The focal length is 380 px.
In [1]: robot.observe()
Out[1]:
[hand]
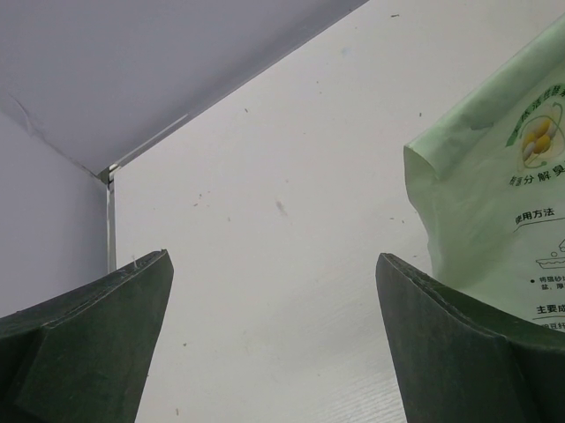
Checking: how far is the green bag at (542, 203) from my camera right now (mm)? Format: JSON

{"result_mm": 185}

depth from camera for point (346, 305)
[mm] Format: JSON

{"result_mm": 371}

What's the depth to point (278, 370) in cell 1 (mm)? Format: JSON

{"result_mm": 371}

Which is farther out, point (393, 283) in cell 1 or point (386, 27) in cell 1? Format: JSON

{"result": "point (386, 27) in cell 1"}

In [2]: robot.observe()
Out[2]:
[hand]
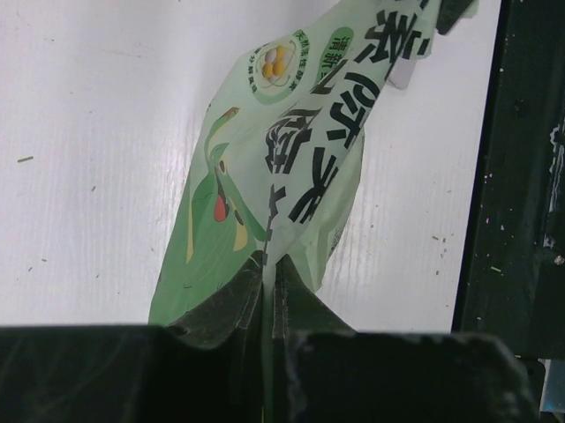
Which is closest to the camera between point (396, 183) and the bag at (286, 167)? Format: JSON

{"result": "bag at (286, 167)"}

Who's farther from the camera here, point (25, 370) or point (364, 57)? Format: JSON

{"result": "point (364, 57)"}

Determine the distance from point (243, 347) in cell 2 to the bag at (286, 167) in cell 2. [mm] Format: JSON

{"result_mm": 59}

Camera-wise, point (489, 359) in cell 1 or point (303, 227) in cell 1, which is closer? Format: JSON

{"result": "point (489, 359) in cell 1"}

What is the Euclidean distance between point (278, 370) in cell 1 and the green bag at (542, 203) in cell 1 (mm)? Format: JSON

{"result_mm": 279}

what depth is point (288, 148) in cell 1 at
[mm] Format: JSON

{"result_mm": 515}

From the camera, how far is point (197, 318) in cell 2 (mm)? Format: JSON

{"result_mm": 82}

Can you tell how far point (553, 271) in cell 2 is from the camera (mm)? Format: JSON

{"result_mm": 323}

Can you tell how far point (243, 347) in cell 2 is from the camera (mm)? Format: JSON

{"result_mm": 69}

